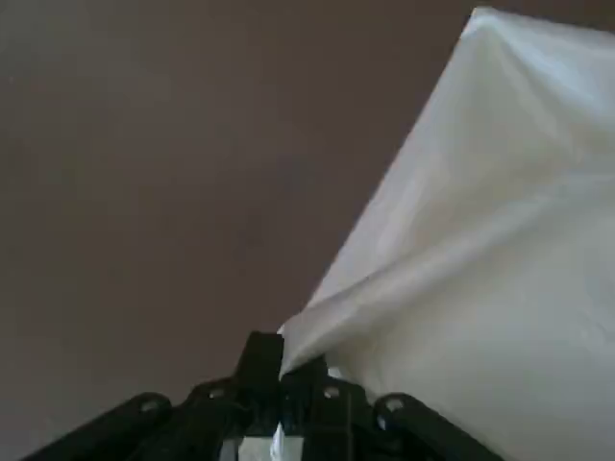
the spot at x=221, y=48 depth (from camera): 33.8 centimetres
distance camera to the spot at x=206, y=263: 27.4 centimetres
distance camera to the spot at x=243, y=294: 25.1 centimetres
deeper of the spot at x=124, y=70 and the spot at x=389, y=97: The spot at x=124, y=70
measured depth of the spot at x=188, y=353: 26.0 centimetres
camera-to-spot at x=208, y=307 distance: 26.2 centimetres
